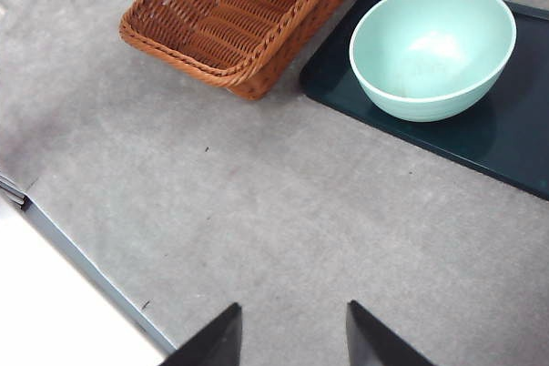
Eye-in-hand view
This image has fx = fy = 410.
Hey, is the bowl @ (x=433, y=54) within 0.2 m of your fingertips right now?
no
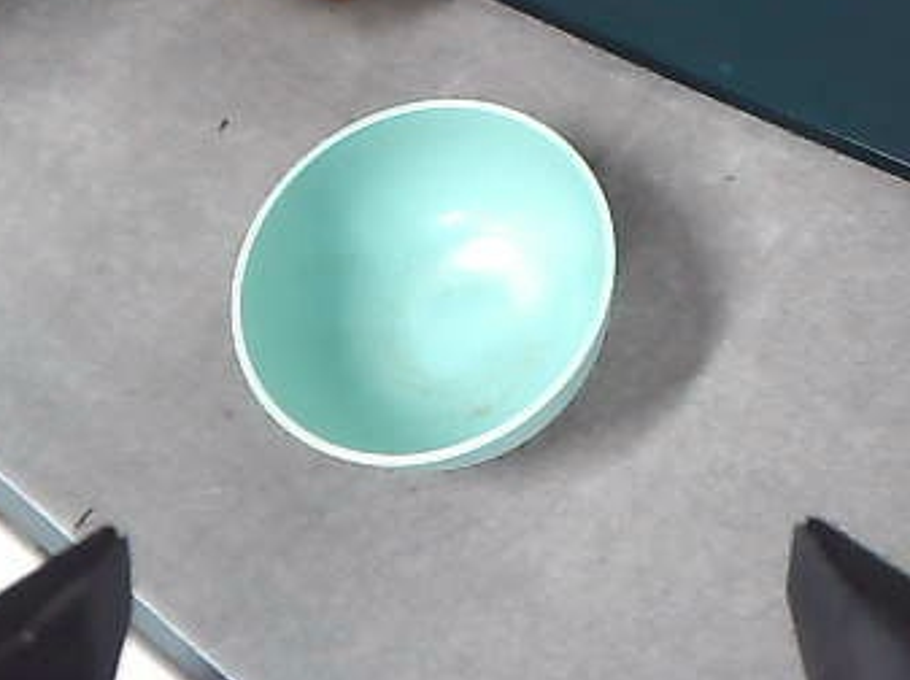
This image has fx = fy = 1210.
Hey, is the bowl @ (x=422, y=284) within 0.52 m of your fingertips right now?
yes
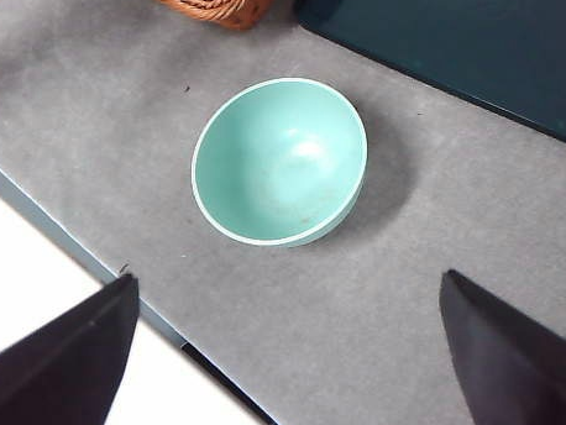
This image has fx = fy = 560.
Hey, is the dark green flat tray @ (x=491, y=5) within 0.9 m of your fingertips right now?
yes
